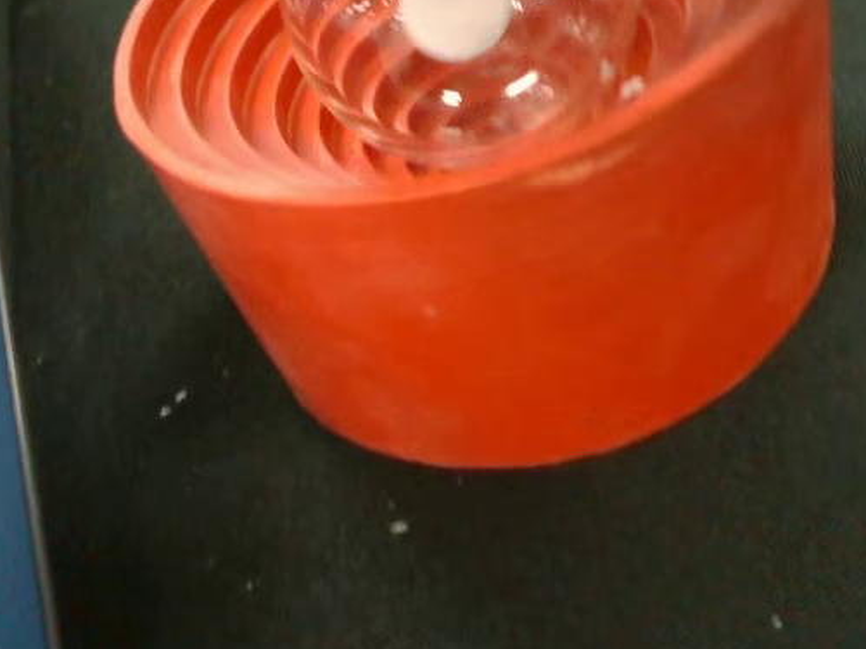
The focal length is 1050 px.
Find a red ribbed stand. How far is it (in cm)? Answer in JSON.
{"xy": [536, 307], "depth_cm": 11.7}
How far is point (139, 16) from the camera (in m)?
0.150
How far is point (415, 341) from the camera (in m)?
0.123
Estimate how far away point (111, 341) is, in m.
0.179
